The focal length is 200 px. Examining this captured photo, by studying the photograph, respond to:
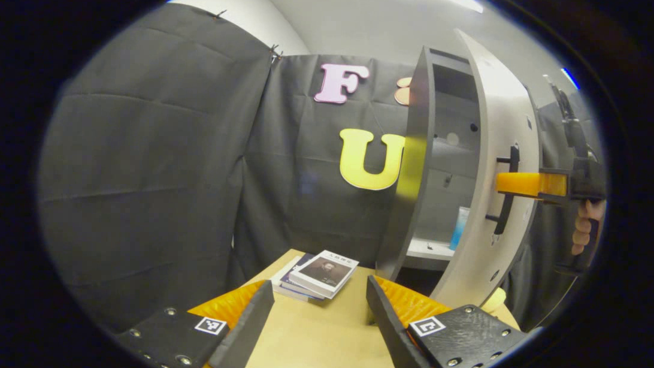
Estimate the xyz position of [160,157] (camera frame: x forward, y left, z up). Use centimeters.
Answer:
(55.2, 67.7, 13.1)

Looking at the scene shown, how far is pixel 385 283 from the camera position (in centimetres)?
12.3

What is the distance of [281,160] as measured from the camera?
3.287 feet

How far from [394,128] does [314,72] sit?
2.120 feet

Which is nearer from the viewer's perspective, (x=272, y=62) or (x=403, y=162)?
(x=403, y=162)

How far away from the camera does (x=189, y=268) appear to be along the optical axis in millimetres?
649

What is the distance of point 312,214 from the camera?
1.005m

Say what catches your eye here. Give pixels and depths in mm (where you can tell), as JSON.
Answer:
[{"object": "cabinet door", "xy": [496, 166]}, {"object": "table", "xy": [321, 350]}, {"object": "books", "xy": [315, 274], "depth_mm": 622}]

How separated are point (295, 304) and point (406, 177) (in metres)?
0.635

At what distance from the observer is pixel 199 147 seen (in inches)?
28.48

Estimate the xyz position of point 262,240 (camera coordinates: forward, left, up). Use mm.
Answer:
(998, 364, -358)

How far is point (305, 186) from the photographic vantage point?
1.006 m

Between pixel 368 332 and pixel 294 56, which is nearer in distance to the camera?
pixel 368 332

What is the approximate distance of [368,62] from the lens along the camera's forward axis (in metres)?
1.013

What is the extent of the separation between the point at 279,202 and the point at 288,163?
240 millimetres

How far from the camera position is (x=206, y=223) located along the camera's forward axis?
771 millimetres

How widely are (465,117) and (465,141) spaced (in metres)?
0.124

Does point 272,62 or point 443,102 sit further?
point 272,62
